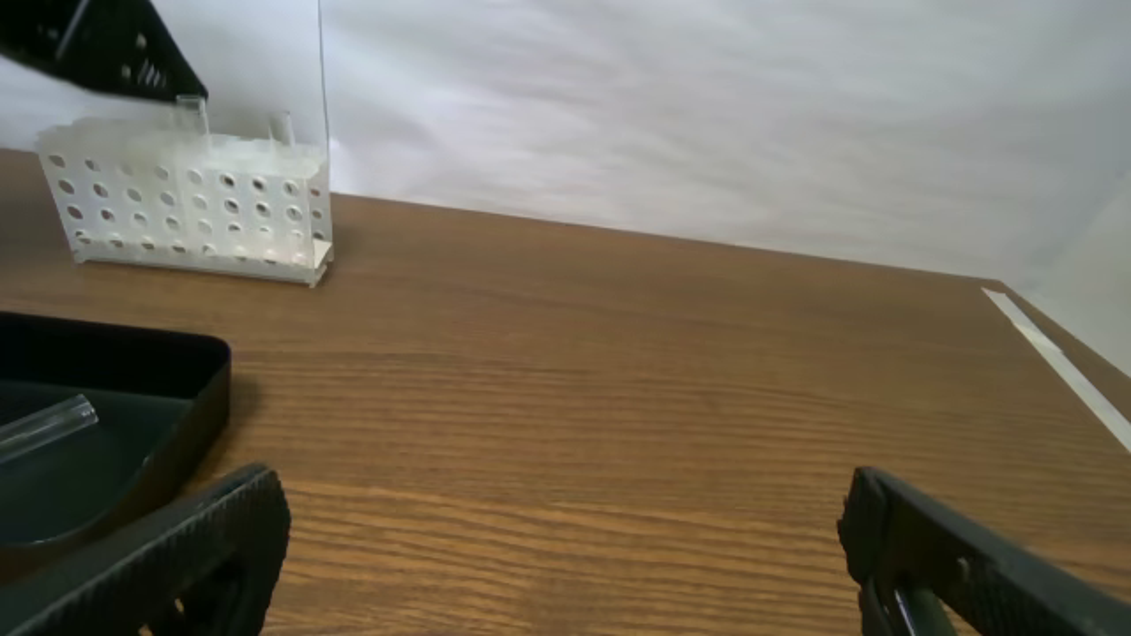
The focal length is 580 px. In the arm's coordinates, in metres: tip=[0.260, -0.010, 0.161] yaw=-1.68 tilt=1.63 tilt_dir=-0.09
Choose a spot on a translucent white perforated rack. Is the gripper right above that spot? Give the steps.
Translucent white perforated rack: pixel (182, 196)
Going straight down, the gripper lands: below the picture
Error right in the picture ≈ -0.284 m
Error up in the picture ≈ 0.308 m
Picture right, in the arm's axes = (cos(yaw), sin(yaw)) = (cos(-1.68), sin(-1.68)) = (-0.109, -0.994)
Picture up, in the arm's axes = (-sin(yaw), cos(yaw)) = (0.994, -0.109)
Move = error right · picture right + error up · picture up = -0.284 · (-0.109, -0.994) + 0.308 · (0.994, -0.109) = (0.337, 0.249) m
New position = tip + move = (0.260, -0.010) + (0.337, 0.249) = (0.597, 0.239) m
Length of the move = √(0.337² + 0.249²) = 0.419 m
Lined up (within 0.02 m)? 0.419 ≥ 0.02, so no
